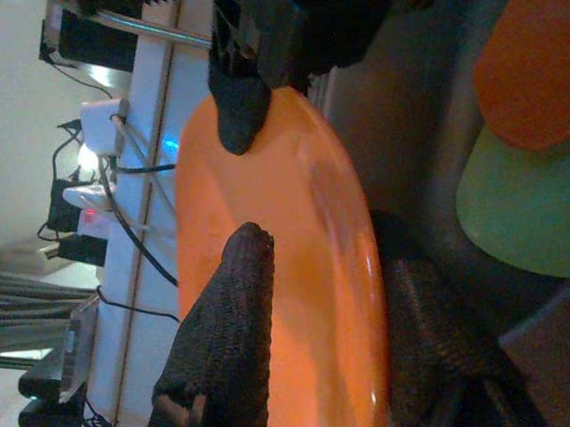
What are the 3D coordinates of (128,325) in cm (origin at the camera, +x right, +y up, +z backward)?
(-21.9, -14.7, -48.3)

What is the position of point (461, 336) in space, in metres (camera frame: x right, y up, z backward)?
(0.029, -0.020, -0.060)

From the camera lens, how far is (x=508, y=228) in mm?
308

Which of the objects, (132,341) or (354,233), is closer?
(354,233)

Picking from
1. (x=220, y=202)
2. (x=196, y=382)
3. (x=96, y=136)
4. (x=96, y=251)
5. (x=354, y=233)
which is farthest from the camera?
(x=96, y=251)

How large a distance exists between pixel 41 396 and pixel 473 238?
621 millimetres

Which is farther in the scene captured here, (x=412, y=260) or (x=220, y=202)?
(x=220, y=202)

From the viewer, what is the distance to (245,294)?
70 mm

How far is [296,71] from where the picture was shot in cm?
9.2

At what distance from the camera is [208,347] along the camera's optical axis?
6.1cm

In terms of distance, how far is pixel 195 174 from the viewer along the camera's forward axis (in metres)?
0.245

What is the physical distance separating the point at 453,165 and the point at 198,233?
0.305 meters

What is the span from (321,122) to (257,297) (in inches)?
2.38

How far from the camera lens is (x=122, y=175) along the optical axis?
1.513 ft

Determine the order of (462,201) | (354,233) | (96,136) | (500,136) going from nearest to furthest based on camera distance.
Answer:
(354,233) < (500,136) < (462,201) < (96,136)

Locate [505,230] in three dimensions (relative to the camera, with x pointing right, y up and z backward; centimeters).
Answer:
(19.0, -1.2, -31.0)

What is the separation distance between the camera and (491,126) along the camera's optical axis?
292mm

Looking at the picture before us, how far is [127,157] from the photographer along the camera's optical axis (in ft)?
1.484

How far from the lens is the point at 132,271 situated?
47.0 centimetres

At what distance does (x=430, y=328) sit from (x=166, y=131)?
48.1cm

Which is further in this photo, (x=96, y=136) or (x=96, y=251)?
(x=96, y=251)

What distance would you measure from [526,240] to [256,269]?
29.0 cm

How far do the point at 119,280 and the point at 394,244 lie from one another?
18.39 inches
